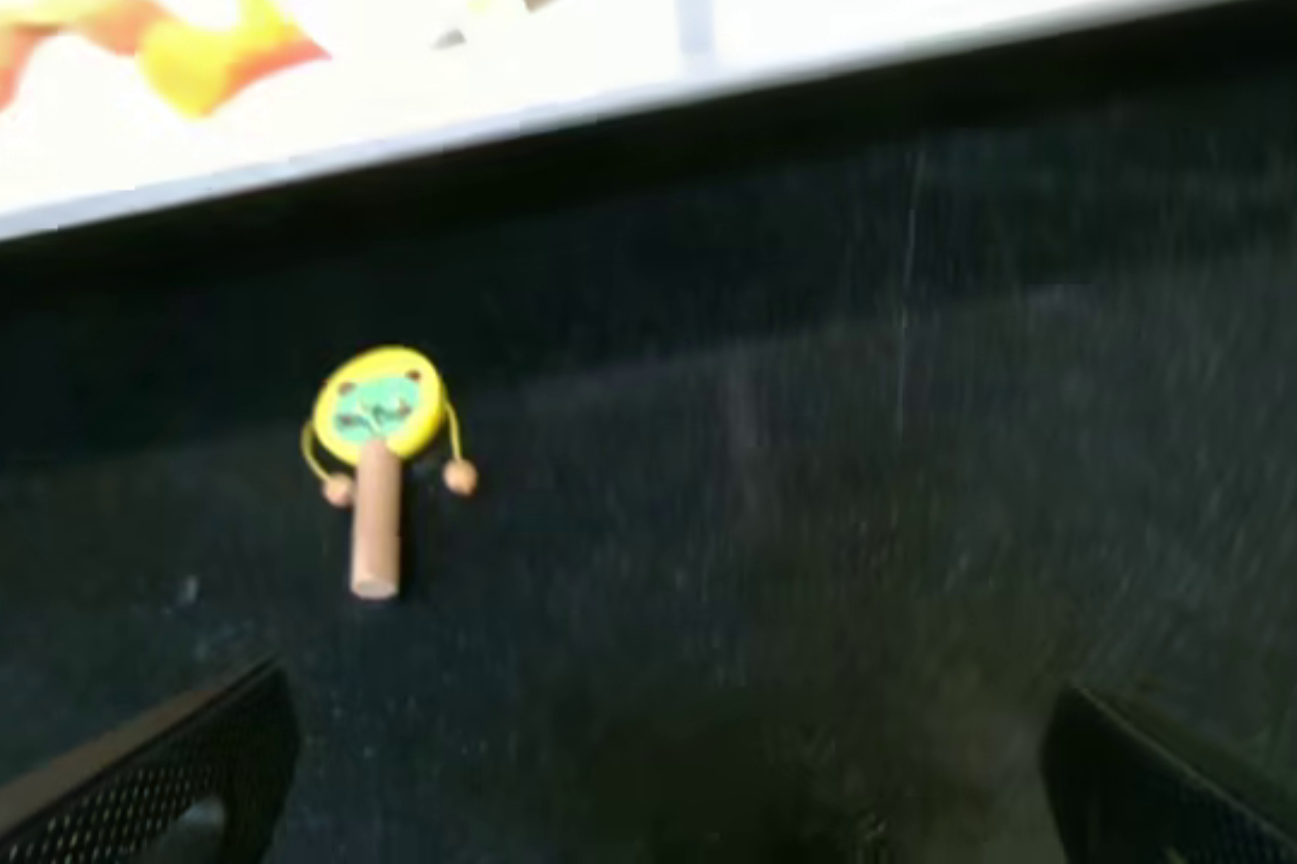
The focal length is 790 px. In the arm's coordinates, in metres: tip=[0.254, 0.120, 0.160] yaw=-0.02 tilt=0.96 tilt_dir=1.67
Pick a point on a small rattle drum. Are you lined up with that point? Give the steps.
Small rattle drum: pixel (381, 468)
Where the gripper would land, going straight down: (755, 765)
Offset right in the image ≈ -0.132 m
Offset up in the image ≈ 0.096 m
Image right, in the arm's axes = (cos(yaw), sin(yaw)) = (cos(-0.02), sin(-0.02)) = (1.000, -0.020)
Image up, in the arm's axes = (-sin(yaw), cos(yaw)) = (0.020, 1.000)
Move = offset right × image right + offset up × image up = -0.132 × (1.000, -0.020) + 0.096 × (0.020, 1.000) = (-0.130, 0.099) m
New position = tip + move = (0.254, 0.120) + (-0.130, 0.099) = (0.124, 0.219) m
Length of the move = √((-0.130)² + 0.099²) = 0.163 m
Lined up (within 0.02 m)? 0.163 ≥ 0.02, so no
